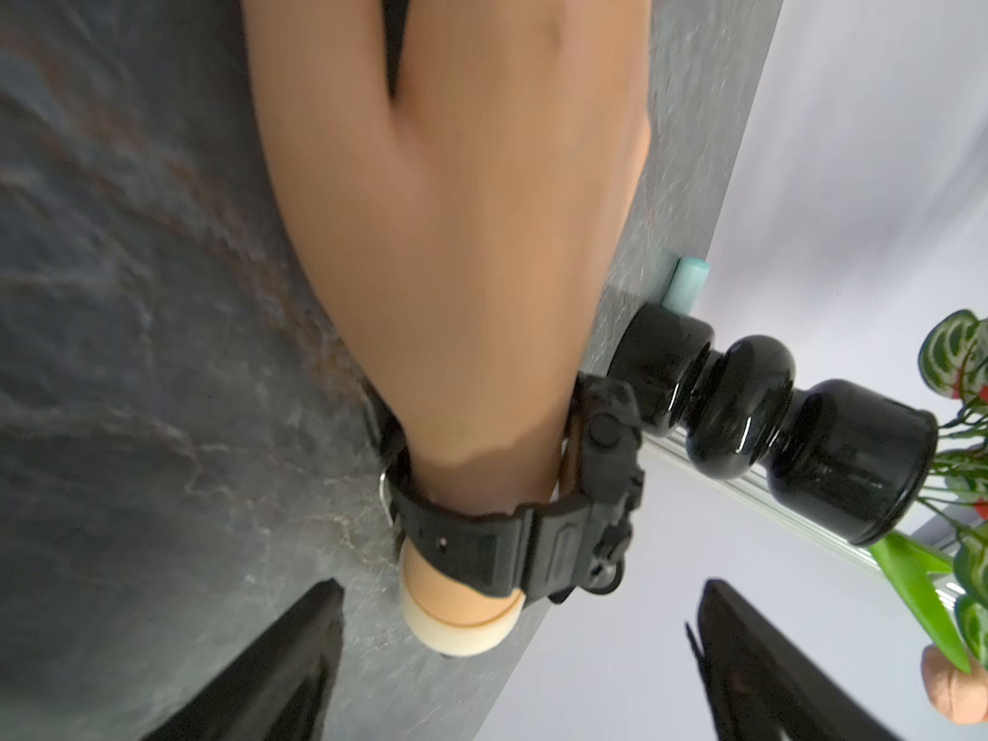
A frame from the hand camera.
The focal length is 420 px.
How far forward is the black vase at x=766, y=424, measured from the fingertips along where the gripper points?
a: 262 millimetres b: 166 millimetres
b
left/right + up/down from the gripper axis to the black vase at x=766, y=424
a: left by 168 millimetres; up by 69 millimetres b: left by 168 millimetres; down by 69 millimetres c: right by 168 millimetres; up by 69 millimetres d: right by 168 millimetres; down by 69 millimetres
d
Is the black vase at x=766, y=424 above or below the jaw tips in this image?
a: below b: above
b
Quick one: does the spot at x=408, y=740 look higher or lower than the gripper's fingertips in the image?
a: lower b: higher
a
